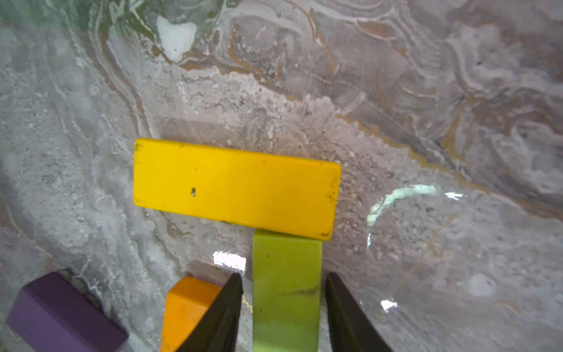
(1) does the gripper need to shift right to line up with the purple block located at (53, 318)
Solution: no
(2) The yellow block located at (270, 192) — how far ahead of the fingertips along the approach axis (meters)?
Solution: approx. 0.007 m
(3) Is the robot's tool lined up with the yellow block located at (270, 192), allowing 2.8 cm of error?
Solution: no
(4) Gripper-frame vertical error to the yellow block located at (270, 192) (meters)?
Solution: up 0.045 m
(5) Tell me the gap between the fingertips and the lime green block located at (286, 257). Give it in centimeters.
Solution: approx. 2.1 cm
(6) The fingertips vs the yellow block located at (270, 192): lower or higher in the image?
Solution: lower
